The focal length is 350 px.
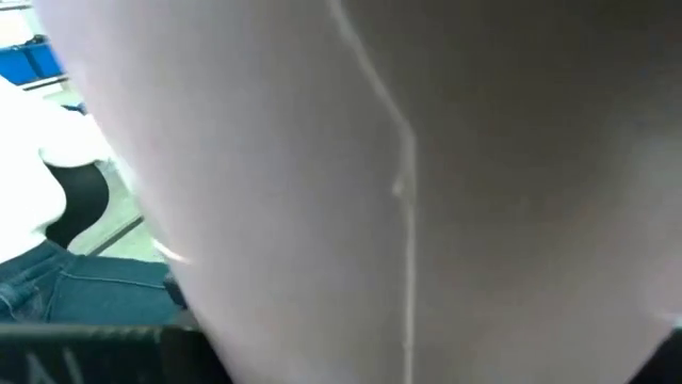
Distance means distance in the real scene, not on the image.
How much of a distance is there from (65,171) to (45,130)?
7.4 cm

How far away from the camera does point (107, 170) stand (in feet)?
2.197

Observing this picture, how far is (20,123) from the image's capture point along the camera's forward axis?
0.528 meters

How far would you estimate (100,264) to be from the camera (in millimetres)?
534

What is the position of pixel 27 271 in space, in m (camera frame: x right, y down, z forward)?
(-0.444, 0.109, 0.480)

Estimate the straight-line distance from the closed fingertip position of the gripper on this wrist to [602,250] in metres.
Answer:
0.066

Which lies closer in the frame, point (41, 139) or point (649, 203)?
point (649, 203)

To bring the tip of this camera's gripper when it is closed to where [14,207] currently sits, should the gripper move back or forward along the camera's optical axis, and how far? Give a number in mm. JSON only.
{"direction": "forward", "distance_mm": 388}

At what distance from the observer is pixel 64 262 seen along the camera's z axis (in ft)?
1.744

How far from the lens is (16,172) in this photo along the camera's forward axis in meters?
0.509

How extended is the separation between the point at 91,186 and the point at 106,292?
25.3 centimetres

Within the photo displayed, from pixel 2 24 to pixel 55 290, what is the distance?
185.5 centimetres

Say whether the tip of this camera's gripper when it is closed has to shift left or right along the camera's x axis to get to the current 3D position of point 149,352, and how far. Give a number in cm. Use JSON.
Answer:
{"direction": "left", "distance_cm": 3.0}

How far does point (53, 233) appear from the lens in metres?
0.600

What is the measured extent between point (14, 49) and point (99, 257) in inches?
70.51

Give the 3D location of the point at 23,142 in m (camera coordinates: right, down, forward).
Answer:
(-0.494, -0.080, 0.529)

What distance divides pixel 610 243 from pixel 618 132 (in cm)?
1.6

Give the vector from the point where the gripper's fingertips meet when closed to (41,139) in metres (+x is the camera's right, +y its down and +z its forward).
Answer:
(-0.502, -0.107, 0.446)

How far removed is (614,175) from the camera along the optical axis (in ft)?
0.154

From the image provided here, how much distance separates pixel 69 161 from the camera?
59.9 centimetres

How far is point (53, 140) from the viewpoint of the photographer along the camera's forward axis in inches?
22.50

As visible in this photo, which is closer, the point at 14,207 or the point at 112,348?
the point at 112,348

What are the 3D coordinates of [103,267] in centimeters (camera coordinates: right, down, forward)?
(-36.8, 11.3, 52.6)

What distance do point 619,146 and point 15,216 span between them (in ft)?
2.244
